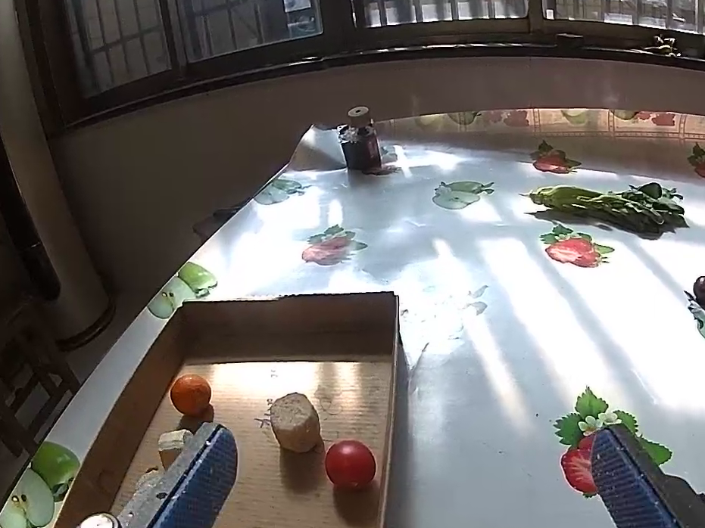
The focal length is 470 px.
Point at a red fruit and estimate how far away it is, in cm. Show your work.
Pixel: (350, 463)
Edges: (324, 467), (376, 462)
Size in the image = sqrt((376 - 324)^2 + (467 - 462)^2) = 52 px
Real size: about 3.0 cm
Depth = focal length * real size / size in the image = 470 * 3.0 / 52 = 27.1 cm
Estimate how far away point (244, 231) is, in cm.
54.3
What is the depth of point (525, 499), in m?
0.25
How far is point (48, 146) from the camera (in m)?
1.43
